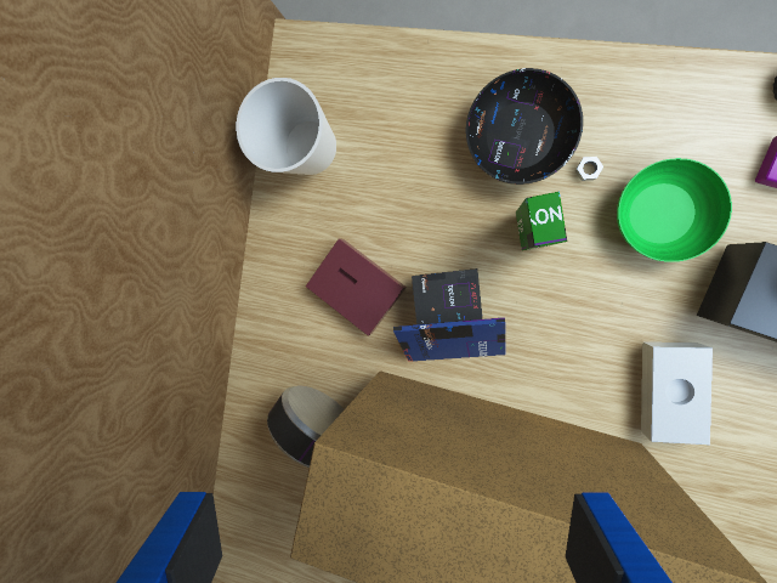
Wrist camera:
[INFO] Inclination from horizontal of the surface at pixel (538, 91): 46°
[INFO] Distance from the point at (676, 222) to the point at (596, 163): 0.089 meters
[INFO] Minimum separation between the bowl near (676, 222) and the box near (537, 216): 0.057 meters
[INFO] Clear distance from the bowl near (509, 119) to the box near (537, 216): 0.020 meters
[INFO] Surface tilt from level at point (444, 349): 56°
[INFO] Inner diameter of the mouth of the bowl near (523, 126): 0.096 meters
